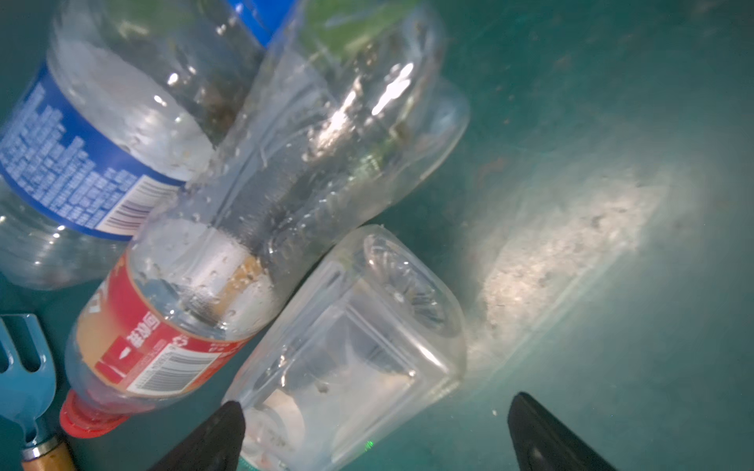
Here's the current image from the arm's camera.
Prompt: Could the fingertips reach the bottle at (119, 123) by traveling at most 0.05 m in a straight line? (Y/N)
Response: N

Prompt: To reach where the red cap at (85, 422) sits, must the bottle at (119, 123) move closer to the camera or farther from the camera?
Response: farther

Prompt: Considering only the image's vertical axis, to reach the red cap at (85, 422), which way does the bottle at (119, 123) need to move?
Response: down

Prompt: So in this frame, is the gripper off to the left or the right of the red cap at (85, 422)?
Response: right

